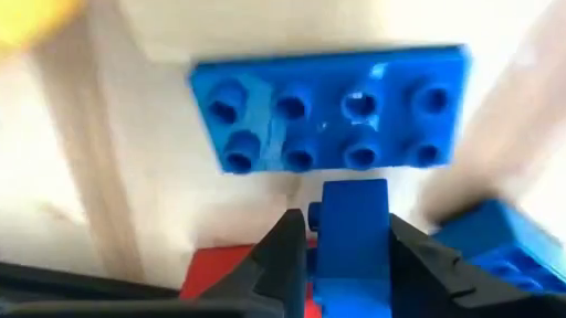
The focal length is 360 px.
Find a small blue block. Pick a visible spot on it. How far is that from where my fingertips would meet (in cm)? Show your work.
Where the fingertips would meet: pixel (344, 226), depth ~ 10.9 cm
Small blue block: pixel (352, 277), depth ~ 8.9 cm
Ahead = object depth - fingertip depth = 8.9 - 10.9 = -2.0 cm
Right of the fingertips ~ 0.0 cm
Down from the fingertips ~ 0.9 cm
Total distance = sqrt(ahead**2 + right**2 + down**2) = sqrt((-2.0)**2 + 0.0**2 + 0.9**2) = 2.2 cm
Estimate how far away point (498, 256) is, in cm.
11.8
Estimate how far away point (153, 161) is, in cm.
13.1
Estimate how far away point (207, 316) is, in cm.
3.5
